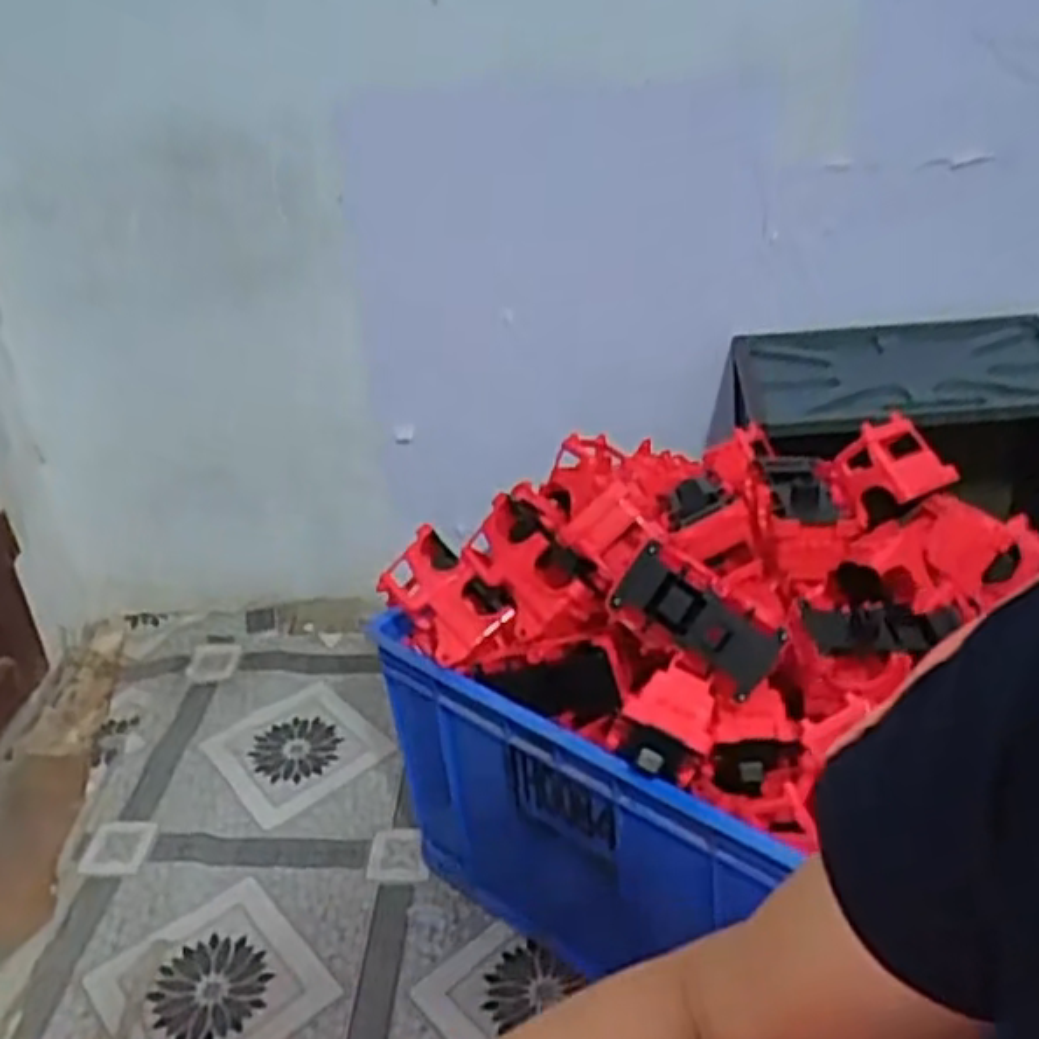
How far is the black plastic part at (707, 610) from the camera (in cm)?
94.8
